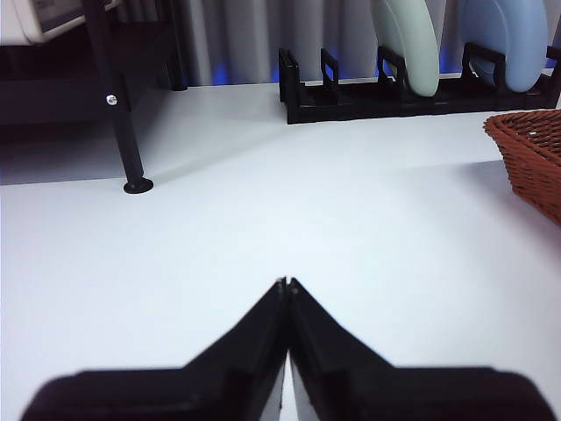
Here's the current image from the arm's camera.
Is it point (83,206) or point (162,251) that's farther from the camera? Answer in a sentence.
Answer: Of point (83,206) and point (162,251), the more remote from the camera is point (83,206).
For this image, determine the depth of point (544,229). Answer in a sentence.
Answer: Measured from the camera, point (544,229) is 33.9cm away.
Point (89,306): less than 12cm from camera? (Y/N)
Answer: N
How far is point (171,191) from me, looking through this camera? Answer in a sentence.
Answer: The z-distance from the camera to point (171,191) is 40.4cm.
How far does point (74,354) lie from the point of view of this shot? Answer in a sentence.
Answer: Point (74,354) sits 23.9cm from the camera.
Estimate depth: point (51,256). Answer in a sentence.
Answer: The distance between the lens and point (51,256) is 31.7cm.
